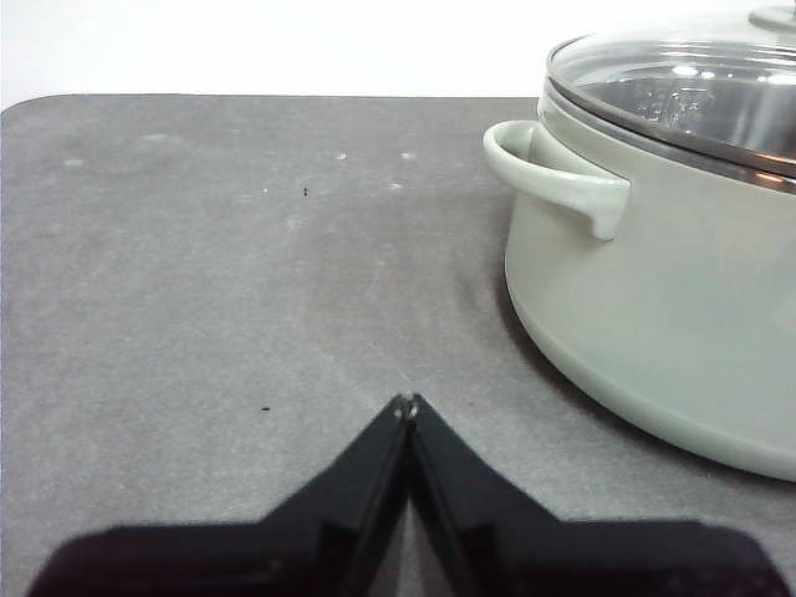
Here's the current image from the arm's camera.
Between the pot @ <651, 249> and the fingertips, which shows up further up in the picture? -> the pot @ <651, 249>
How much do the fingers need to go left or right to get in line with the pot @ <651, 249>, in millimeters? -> right by 86
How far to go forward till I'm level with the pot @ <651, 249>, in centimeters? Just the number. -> 7.9
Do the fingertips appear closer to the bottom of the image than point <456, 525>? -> no
